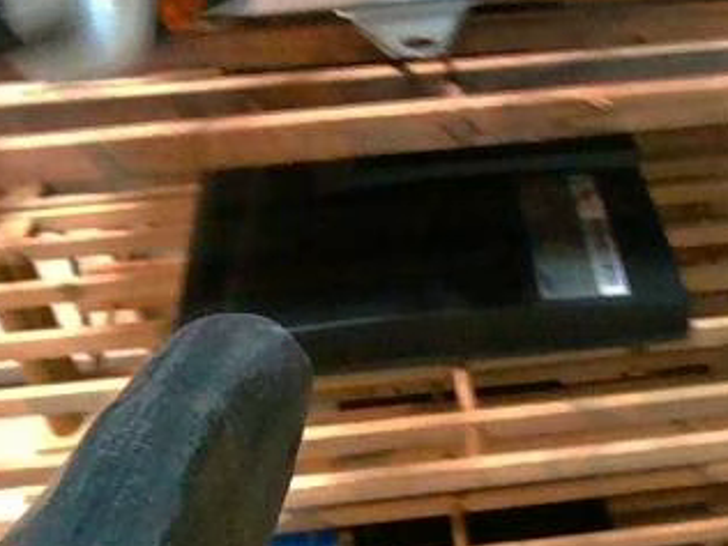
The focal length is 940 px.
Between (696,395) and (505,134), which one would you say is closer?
(505,134)

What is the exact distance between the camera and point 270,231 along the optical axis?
0.523 m

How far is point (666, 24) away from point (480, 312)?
16.5 cm

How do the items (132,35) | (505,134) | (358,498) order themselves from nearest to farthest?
(132,35) → (505,134) → (358,498)

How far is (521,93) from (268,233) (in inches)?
9.25

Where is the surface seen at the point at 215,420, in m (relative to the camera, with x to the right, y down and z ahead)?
(-0.012, 0.012, 0.076)

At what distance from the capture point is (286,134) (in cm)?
31.9

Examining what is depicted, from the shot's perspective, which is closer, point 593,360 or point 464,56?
point 464,56

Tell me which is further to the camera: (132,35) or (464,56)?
(464,56)

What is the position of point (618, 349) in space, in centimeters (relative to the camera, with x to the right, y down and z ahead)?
(13.0, 3.9, 46.2)

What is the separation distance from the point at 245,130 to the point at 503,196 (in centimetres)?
23.0

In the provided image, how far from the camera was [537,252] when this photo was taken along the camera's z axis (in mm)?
476

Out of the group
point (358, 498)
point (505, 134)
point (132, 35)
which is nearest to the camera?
point (132, 35)

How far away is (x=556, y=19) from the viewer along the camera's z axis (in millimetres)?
358

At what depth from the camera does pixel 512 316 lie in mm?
451

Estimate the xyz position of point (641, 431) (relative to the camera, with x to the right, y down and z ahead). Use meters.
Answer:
(0.137, 0.079, 0.446)

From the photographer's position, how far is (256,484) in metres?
0.087

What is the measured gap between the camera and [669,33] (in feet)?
1.126

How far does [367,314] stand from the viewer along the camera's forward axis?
455 millimetres

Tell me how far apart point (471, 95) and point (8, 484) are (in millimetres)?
302

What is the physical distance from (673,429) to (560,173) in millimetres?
164

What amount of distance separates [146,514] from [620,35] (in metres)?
0.320

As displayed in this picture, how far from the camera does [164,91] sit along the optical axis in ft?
1.123
